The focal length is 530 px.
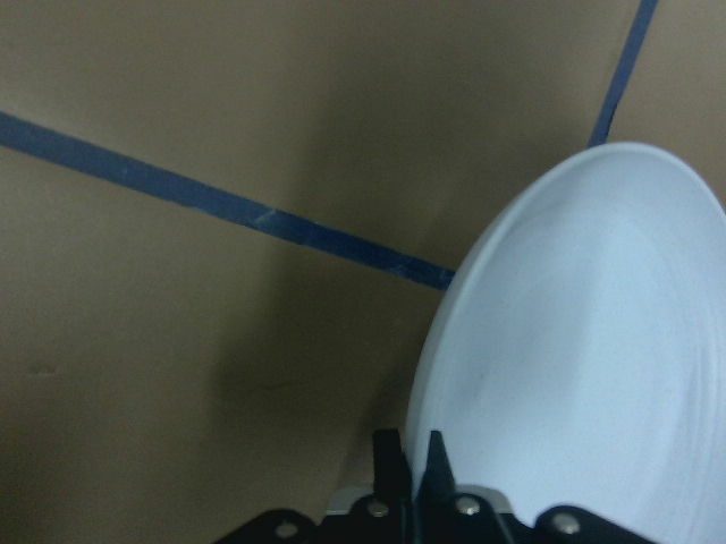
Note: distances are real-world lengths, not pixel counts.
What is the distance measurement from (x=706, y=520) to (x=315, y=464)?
182 millimetres

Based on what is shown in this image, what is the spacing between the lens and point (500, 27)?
8.57 inches

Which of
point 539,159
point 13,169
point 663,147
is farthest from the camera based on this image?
point 663,147

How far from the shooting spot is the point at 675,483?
23.2 centimetres

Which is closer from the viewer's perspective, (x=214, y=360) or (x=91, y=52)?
(x=91, y=52)

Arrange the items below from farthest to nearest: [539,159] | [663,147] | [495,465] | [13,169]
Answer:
[663,147] → [539,159] → [495,465] → [13,169]

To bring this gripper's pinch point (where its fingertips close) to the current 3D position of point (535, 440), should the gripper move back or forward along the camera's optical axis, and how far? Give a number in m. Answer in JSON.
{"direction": "forward", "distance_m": 0.035}

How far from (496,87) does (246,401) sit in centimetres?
16.4

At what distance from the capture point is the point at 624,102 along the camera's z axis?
25.1 cm

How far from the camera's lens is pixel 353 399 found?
21.9 centimetres

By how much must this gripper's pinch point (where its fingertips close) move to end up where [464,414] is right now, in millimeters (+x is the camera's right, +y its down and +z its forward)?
(22, -8, 26)

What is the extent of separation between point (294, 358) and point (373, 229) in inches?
2.36

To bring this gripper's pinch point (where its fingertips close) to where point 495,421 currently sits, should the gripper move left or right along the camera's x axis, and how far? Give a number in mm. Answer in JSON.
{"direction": "right", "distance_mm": 34}

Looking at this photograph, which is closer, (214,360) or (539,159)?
(214,360)

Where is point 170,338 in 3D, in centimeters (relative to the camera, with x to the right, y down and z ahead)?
(-6.9, 2.3, 18.7)

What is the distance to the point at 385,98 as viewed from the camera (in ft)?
0.666

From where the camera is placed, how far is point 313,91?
0.192 metres

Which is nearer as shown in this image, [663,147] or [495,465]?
[495,465]

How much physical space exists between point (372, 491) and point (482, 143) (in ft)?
0.506

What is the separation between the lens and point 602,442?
0.691ft

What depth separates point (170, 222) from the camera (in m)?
0.181

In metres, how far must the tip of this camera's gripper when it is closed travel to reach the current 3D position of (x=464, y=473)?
0.038

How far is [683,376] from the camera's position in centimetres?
22.8

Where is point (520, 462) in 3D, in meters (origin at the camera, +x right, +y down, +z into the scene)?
(0.057, 0.070, 0.194)

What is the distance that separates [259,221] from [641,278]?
148 millimetres

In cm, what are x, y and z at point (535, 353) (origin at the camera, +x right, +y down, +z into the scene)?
(6.2, 2.9, 19.3)

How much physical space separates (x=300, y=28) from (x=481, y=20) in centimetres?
7.7
